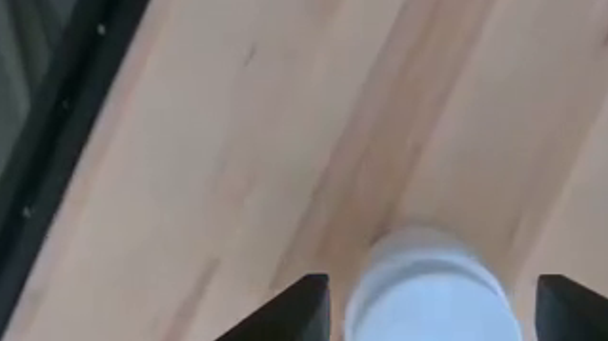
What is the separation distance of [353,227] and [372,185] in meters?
0.01

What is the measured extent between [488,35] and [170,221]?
0.372 feet

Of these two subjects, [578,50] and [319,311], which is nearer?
[319,311]

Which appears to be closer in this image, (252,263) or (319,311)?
(319,311)

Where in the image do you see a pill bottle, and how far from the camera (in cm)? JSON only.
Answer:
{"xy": [433, 336], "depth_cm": 12.0}

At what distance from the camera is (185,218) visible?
0.20 meters

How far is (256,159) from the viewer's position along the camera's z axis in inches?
7.68

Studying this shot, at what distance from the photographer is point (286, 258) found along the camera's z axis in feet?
0.64

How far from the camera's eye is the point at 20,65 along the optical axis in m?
0.42

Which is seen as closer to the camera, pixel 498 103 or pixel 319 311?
pixel 319 311

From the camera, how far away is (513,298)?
0.19 meters

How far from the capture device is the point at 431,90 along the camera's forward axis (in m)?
0.19

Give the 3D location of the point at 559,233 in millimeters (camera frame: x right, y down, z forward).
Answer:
(79, 19, 183)

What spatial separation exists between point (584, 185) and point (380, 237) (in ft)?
0.21

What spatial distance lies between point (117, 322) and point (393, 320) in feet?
0.37

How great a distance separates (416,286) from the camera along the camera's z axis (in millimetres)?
122

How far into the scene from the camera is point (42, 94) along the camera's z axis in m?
0.20

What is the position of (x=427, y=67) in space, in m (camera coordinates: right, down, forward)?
(0.038, -0.031, 0.188)
